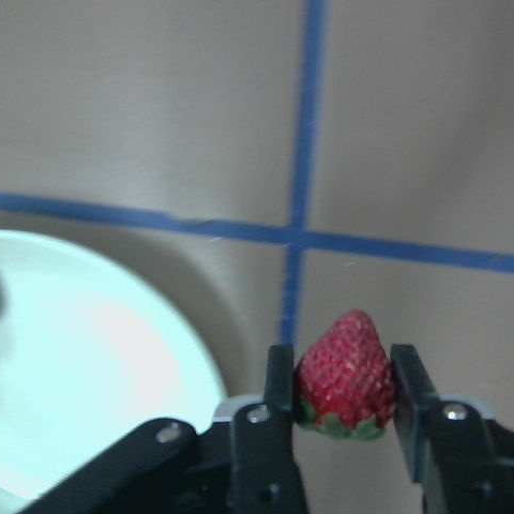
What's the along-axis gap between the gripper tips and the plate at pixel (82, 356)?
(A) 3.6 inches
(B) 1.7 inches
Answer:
(A)
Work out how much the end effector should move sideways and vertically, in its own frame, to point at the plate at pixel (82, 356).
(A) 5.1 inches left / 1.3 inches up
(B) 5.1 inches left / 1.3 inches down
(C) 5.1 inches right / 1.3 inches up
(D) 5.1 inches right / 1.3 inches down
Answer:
(B)
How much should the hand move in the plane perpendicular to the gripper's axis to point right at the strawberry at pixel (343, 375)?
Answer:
0.0 inches left / 0.4 inches up.
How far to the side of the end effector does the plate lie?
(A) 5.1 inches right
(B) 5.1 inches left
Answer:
(B)
